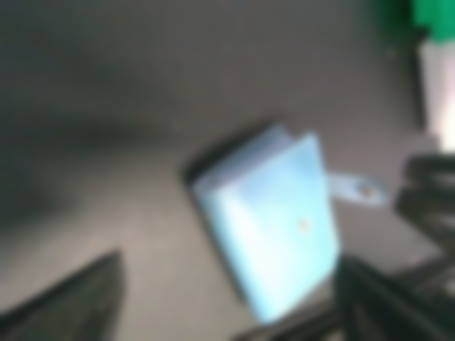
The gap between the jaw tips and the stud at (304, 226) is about 8.9 centimeters.
